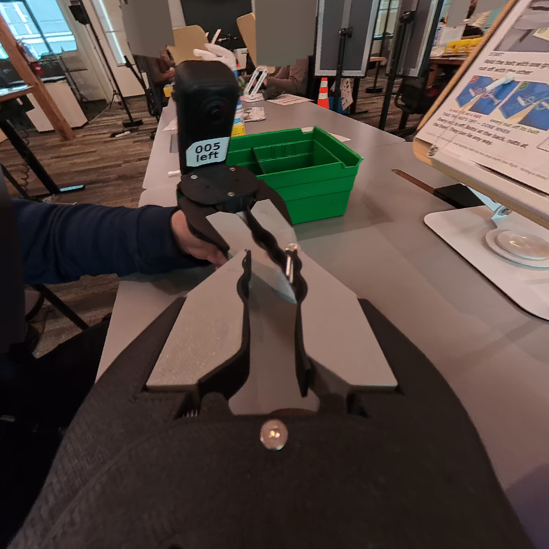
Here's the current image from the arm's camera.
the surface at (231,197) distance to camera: 21 cm
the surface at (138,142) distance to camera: 369 cm
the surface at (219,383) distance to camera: 7 cm
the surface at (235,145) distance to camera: 48 cm
